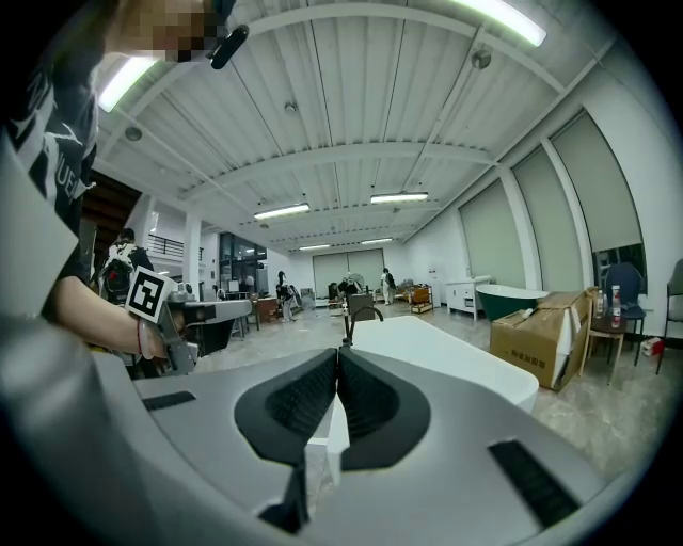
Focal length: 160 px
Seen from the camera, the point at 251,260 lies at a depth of 5.24 m.
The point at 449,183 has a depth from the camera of 2.96 m.
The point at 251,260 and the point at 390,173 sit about 5.03 m from each other.
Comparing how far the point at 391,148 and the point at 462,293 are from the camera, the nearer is the point at 391,148.
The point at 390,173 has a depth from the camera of 2.69 m.
